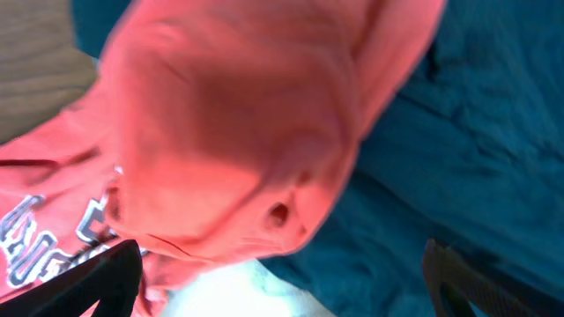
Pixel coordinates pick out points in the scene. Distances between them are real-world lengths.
Quick check: how far is the spot at pixel column 52, row 245 from the spot at pixel column 522, row 121?
Between the spot at pixel column 52, row 245 and the spot at pixel column 522, row 121, the distance is 399mm.

Let me check the distance from the spot at pixel column 476, row 252 to the spot at pixel column 421, row 299.
Taking depth into account, the spot at pixel column 476, row 252 and the spot at pixel column 421, row 299 are 60mm apart.

How much farther into the scene does the spot at pixel column 52, row 245 lie than the spot at pixel column 433, row 270?
Depth-wise, the spot at pixel column 52, row 245 exceeds the spot at pixel column 433, row 270 by 141mm.

What's the z-distance of the spot at pixel column 453, row 116 from the camera?
From where the picture was taken, the spot at pixel column 453, row 116 is about 240mm away.

